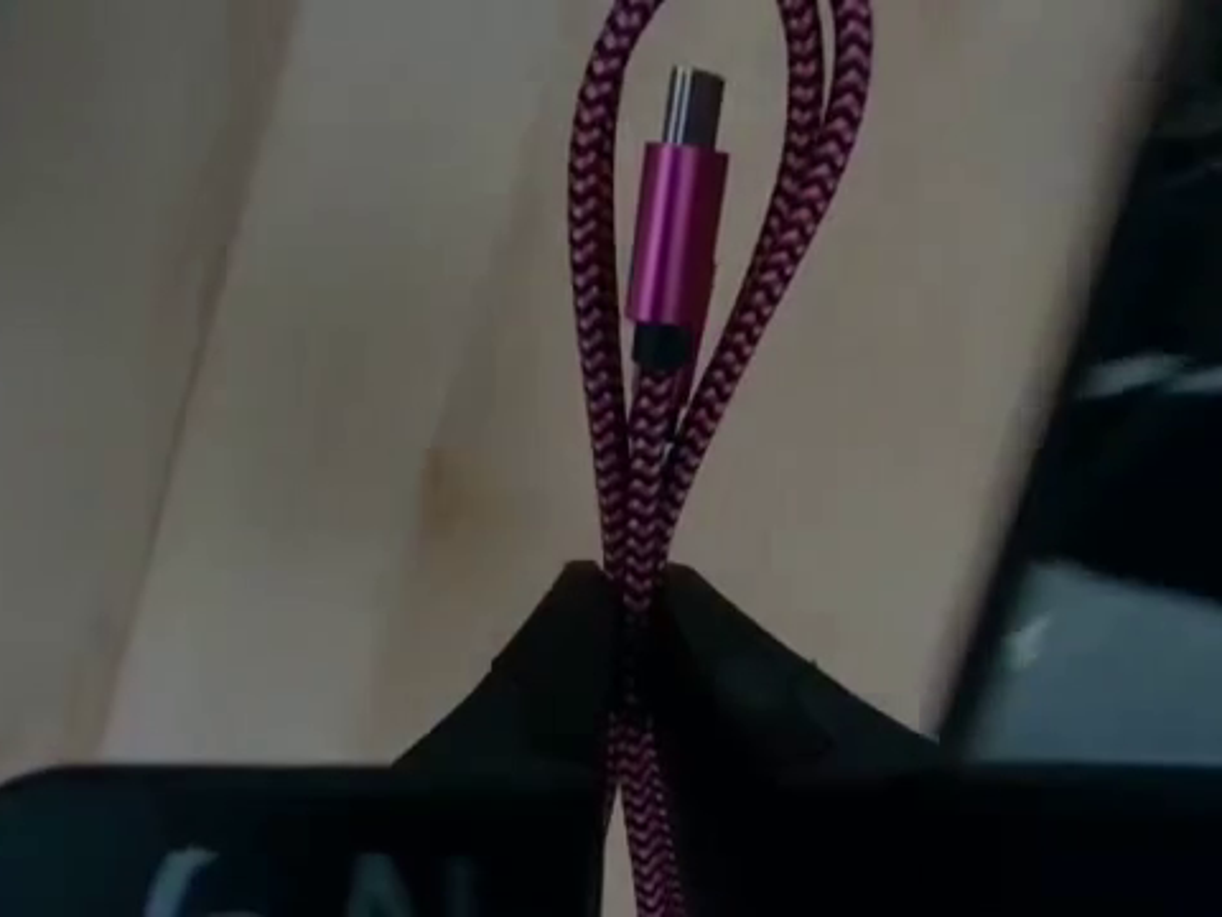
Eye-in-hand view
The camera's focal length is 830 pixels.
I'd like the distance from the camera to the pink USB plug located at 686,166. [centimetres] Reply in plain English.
From where the picture was taken, the pink USB plug located at 686,166 is about 8.5cm away.
